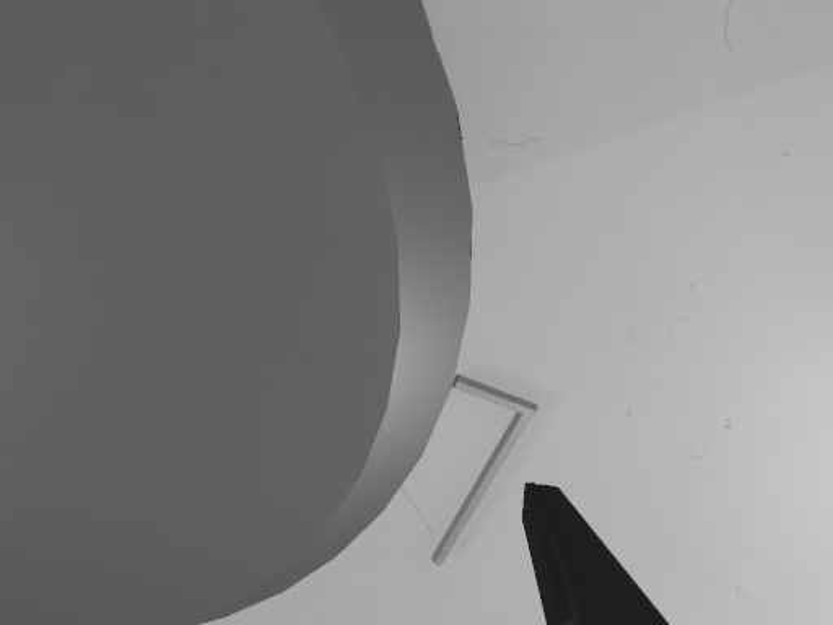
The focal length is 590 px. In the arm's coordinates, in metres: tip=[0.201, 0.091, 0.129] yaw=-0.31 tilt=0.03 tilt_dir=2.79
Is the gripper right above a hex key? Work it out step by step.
Hex key: pixel (493, 461)
Spot straight below the gripper: (386, 294)
Error right in the image ≈ 0.032 m
Error up in the image ≈ -0.054 m
Image right, in the arm's axes = (cos(yaw), sin(yaw)) = (cos(-0.31), sin(-0.31)) = (0.952, -0.305)
Image up, in the arm's axes = (-sin(yaw), cos(yaw)) = (0.305, 0.952)
Move = error right * image right + error up * image up = 0.032 * (0.952, -0.305) + (-0.054) * (0.305, 0.952) = (0.014, -0.061) m
New position = tip + move = (0.201, 0.091) + (0.014, -0.061) = (0.215, 0.030) m
Distance to move = sqrt(0.014^2 + (-0.061)^2) = 0.063 m
Lined up (within 0.02 m)? 0.063 >= 0.02, so no
